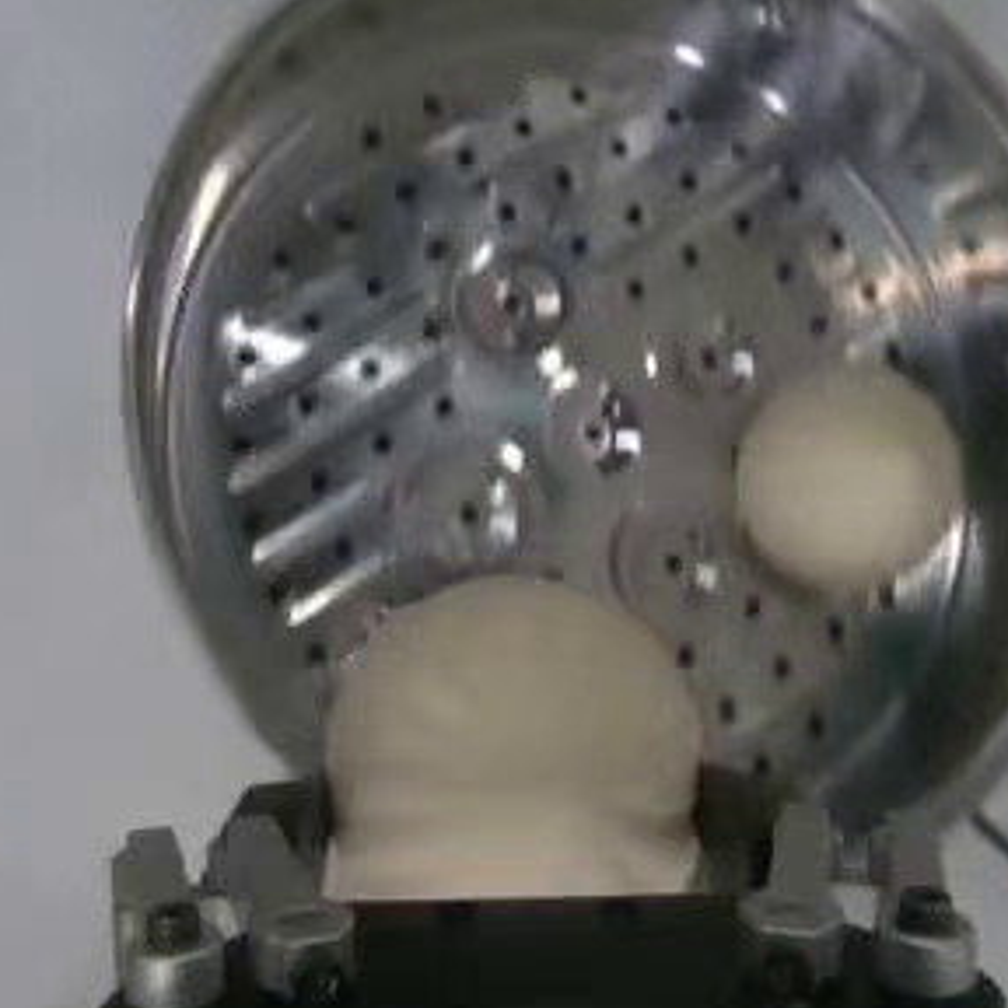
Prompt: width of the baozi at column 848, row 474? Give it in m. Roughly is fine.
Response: 0.07 m

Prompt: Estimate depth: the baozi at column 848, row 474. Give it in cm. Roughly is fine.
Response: 37 cm

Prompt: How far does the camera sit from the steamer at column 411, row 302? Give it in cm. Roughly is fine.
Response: 39 cm

